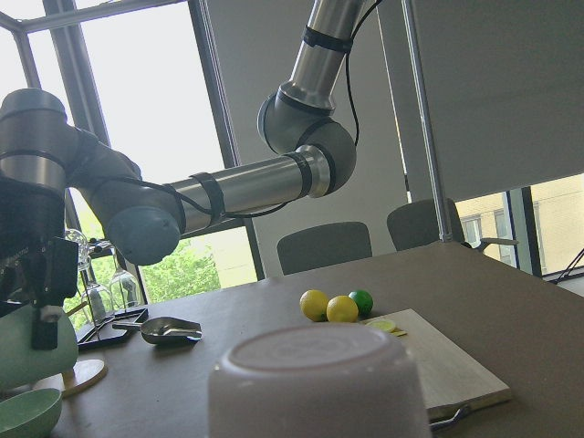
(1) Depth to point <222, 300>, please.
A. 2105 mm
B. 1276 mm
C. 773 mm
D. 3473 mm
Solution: B
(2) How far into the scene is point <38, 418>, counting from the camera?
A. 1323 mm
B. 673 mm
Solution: B
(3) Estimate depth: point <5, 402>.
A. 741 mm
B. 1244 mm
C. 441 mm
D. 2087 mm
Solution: A
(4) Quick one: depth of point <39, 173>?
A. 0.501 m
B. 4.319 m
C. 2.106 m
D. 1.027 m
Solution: A
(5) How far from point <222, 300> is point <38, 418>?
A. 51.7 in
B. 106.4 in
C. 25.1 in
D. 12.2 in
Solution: C
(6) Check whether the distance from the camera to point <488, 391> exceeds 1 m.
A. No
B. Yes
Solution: A
